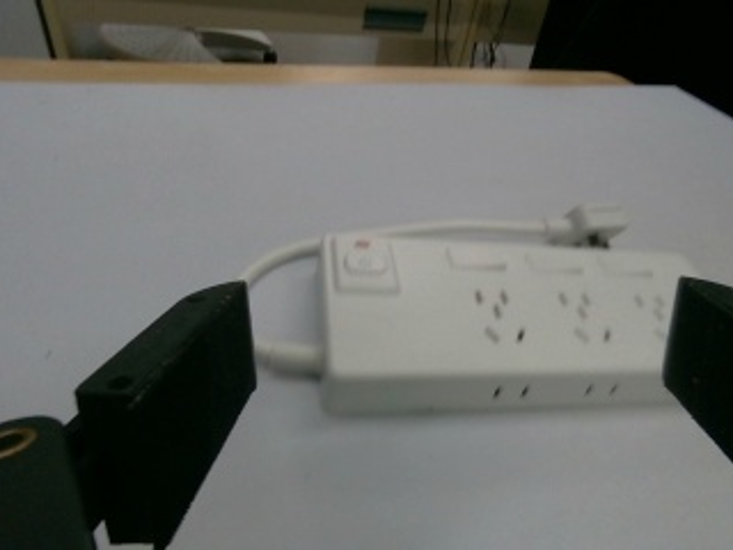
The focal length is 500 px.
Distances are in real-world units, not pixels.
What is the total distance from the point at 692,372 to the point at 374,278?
0.15 m

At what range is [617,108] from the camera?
1.743 feet

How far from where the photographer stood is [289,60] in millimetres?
2173

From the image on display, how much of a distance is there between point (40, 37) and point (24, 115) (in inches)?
44.91

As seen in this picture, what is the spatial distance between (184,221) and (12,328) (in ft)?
0.31

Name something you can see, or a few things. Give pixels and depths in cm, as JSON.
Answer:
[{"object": "strip", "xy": [493, 319], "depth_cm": 21.8}]

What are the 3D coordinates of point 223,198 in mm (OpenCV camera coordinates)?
(-83, -45, 299)

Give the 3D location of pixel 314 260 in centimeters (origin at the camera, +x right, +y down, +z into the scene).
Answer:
(-2.7, -0.8, 26.9)

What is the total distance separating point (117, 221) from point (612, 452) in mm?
265

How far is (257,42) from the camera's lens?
6.630 ft

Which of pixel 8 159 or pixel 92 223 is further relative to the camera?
pixel 8 159

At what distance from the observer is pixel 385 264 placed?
0.763 ft

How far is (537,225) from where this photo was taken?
0.29 meters

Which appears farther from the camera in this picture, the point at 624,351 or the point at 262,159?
the point at 262,159

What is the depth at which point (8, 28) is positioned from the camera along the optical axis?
1.19 meters

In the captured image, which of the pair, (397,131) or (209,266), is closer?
(209,266)

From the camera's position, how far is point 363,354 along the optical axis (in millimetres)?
195

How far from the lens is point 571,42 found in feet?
4.53
